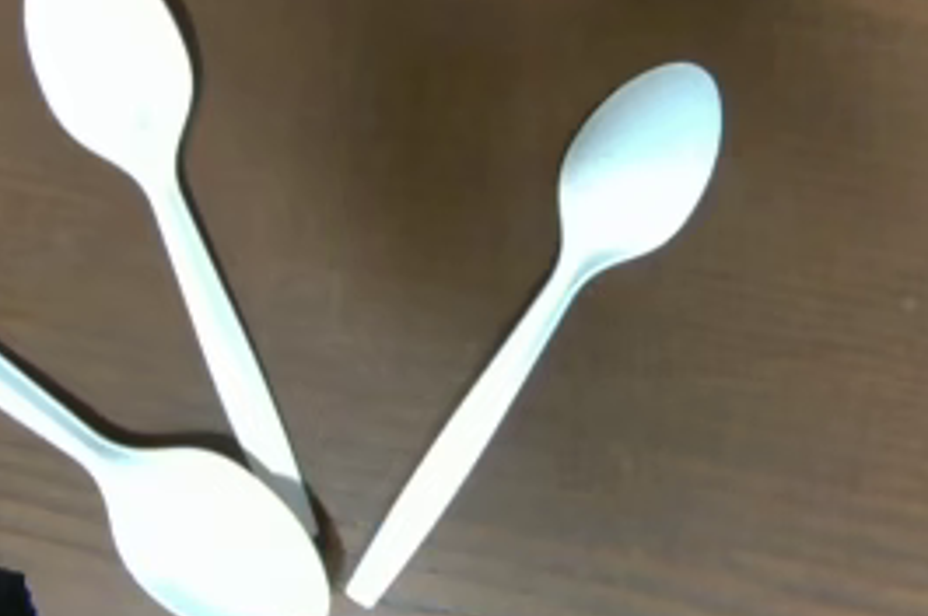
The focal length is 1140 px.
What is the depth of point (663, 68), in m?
0.318
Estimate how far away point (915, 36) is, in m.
0.327
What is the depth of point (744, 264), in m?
0.313
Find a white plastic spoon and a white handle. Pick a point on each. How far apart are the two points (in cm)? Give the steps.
White plastic spoon: pixel (646, 145), depth ≈ 31.2 cm
White handle: pixel (446, 467), depth ≈ 29.8 cm
Difference across the image ≈ 10.0 cm
Depth difference = 31.2 − 29.8 = 1.4 cm
Straight-line distance = √(difference across the image² + depth difference²) = √(10.0² + 1.4²) = 10.1 cm
